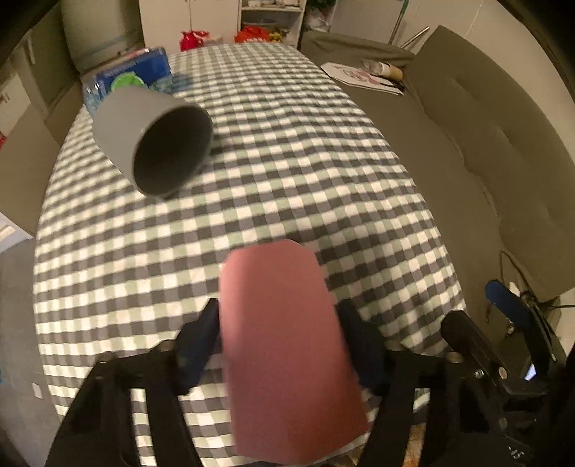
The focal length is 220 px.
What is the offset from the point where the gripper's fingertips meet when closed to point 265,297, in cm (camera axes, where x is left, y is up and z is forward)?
(0.6, 1.3, -4.1)

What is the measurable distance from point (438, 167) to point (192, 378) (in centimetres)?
75.6

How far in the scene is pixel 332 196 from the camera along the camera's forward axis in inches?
6.67

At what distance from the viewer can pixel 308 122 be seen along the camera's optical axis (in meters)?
0.201

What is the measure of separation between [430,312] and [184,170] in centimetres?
23.3

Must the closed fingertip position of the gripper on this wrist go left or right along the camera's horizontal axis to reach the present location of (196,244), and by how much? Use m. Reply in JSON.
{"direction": "left", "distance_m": 0.057}

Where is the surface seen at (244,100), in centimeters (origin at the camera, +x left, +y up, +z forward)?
(3.9, 16.4, 20.8)

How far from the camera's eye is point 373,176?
0.185 meters

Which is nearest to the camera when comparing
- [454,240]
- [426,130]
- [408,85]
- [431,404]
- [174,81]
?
[431,404]

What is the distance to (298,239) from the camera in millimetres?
155

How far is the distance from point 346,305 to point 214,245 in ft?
0.307

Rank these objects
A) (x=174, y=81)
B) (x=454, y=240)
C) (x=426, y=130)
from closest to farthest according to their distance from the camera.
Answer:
(x=174, y=81) < (x=454, y=240) < (x=426, y=130)

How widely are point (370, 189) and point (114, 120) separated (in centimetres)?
21.3

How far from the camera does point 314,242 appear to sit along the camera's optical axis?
155mm

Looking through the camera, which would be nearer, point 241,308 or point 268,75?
point 241,308

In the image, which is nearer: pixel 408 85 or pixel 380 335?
pixel 380 335

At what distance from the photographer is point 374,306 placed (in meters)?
0.143

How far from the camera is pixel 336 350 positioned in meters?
0.081

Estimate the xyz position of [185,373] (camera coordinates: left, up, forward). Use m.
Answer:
(0.034, -0.047, 0.066)

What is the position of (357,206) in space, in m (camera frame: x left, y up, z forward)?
(-0.063, 0.032, 0.168)

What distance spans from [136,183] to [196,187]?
5.2 centimetres

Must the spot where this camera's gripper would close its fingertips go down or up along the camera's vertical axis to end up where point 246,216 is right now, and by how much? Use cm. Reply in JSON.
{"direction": "up", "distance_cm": 5.6}

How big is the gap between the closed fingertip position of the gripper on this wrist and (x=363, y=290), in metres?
0.062

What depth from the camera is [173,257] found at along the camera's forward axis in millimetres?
139

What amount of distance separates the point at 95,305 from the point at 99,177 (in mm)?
122

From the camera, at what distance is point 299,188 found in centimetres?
17.0

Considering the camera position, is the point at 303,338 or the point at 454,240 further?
the point at 454,240
